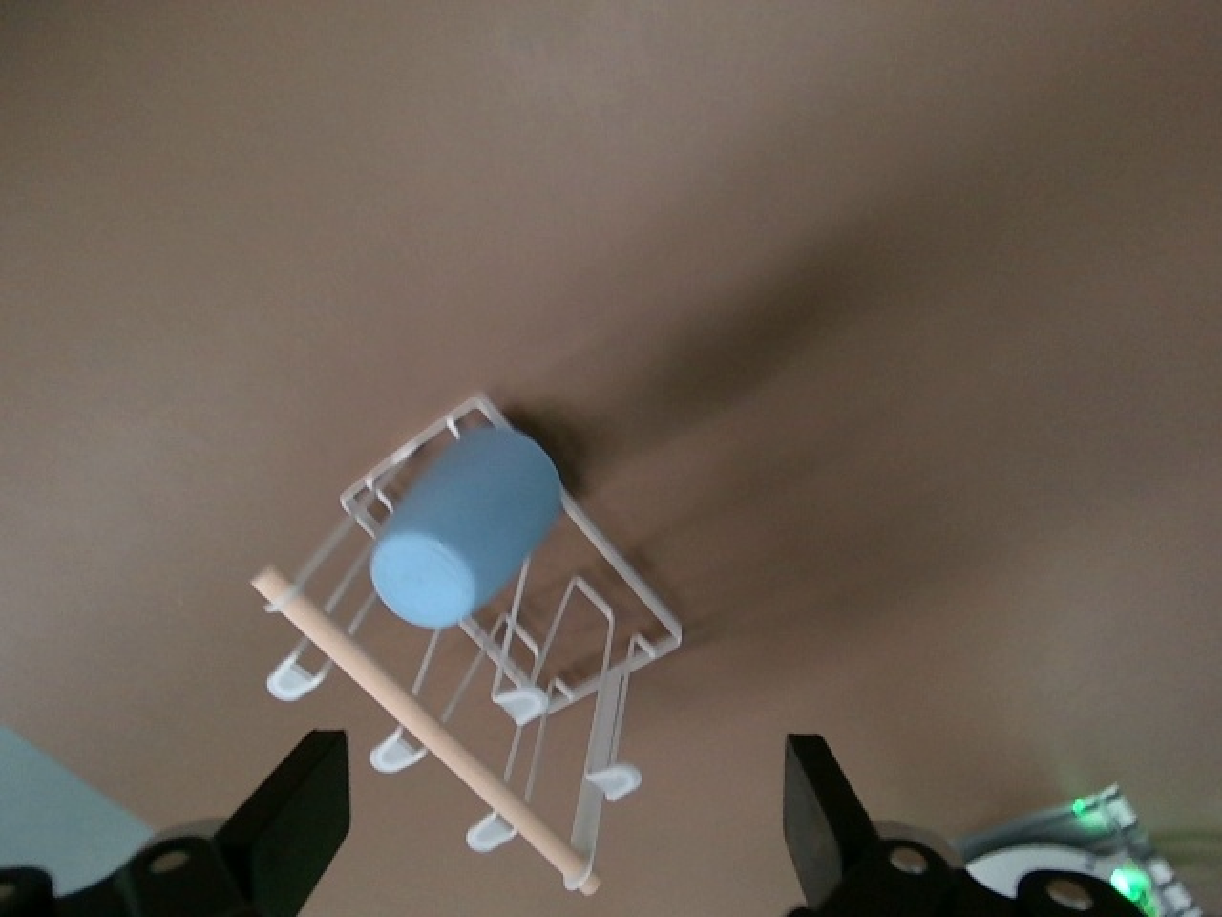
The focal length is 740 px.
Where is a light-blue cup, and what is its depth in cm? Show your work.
Pixel: (455, 539)
Edges: (415, 486), (516, 571)
Size in pixels = √((516 - 415)² + (571 - 486)²) = 132 px
True size ≈ 6.7 cm
Depth = focal length · true size / size in pixels = 740 · 6.7 / 132 = 37.6 cm
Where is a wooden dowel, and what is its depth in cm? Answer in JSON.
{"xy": [273, 587], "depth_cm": 33.8}
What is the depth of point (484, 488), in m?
0.377
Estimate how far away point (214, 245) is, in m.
0.439
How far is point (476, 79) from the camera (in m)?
0.384
